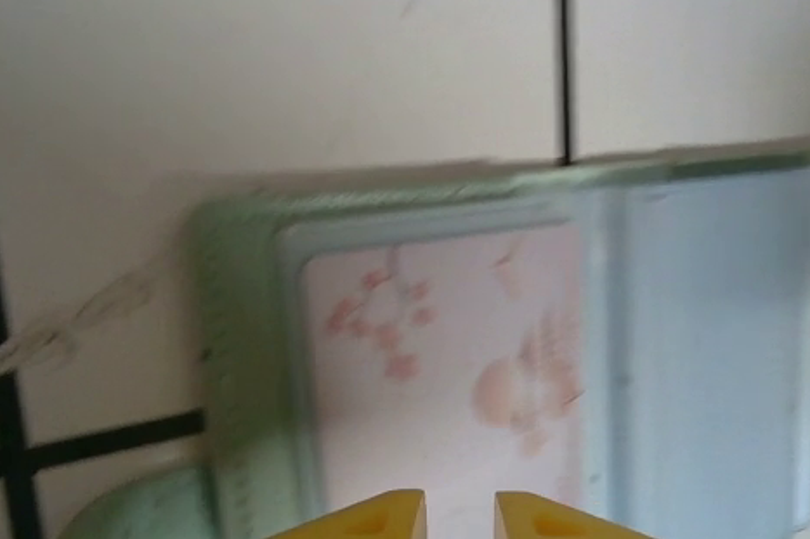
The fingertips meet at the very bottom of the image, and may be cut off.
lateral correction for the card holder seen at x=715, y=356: Right by 5.9cm.
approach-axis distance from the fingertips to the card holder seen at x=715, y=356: 6.4cm.
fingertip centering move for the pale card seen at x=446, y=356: Left by 0.2cm, up by 0.5cm.
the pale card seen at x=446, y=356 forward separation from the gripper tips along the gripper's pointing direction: 3.4cm.
